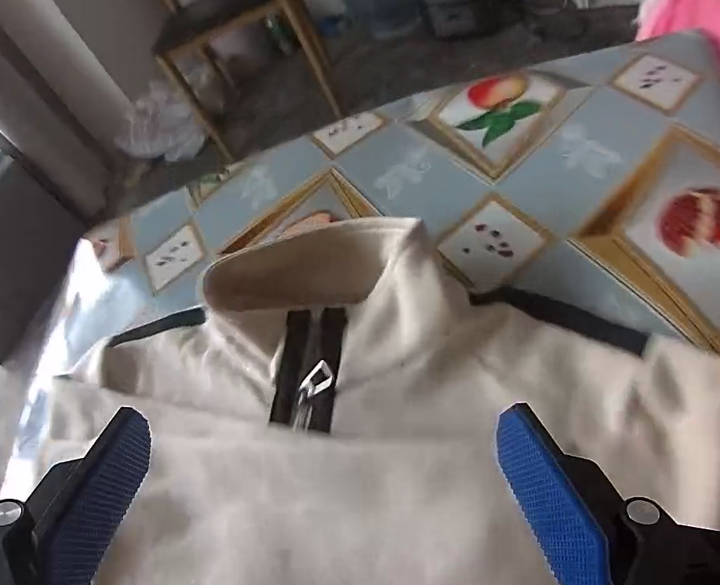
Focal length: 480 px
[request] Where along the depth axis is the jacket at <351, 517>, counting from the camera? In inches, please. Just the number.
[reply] 8.2
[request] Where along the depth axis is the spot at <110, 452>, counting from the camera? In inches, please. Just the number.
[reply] 3.4
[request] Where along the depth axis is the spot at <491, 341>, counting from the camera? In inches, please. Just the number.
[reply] 9.7
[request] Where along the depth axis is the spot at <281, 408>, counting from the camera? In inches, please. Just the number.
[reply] 10.4
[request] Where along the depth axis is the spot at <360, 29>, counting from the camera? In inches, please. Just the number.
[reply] 59.9
